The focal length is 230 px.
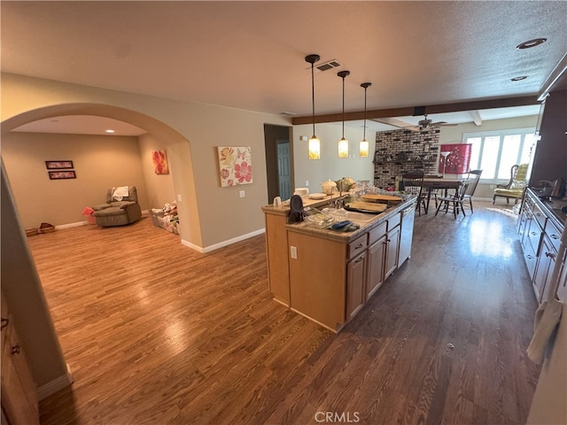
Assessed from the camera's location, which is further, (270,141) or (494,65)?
(270,141)

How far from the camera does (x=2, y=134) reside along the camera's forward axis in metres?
2.42

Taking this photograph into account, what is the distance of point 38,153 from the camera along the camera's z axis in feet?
17.9

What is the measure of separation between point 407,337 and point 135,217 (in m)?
6.67

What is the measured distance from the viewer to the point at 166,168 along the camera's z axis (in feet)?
20.0

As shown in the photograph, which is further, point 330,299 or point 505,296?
point 505,296

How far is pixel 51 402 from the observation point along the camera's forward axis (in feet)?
5.12

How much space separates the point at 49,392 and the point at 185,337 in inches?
35.2

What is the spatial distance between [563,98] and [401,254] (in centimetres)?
300

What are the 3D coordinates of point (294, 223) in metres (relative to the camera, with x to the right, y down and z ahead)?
(0.11, 0.11, 2.24)

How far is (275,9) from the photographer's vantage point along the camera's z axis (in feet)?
4.42

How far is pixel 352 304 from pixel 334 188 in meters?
1.60

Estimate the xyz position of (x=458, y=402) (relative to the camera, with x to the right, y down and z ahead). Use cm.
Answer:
(112, 121, 148)

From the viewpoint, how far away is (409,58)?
82.4 inches

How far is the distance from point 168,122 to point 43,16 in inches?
75.2

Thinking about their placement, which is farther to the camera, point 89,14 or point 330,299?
point 330,299

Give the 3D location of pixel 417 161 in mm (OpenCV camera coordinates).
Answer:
(4722, -1792, 8164)

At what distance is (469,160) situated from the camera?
24.4 feet

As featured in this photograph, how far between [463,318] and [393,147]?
25.0 ft

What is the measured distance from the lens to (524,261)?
3.24 metres

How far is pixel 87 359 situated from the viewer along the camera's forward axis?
6.23 feet

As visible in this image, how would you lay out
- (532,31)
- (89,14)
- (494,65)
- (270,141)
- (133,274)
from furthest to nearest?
1. (270,141)
2. (133,274)
3. (494,65)
4. (532,31)
5. (89,14)

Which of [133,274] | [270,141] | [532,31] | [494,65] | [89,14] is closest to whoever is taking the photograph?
[89,14]
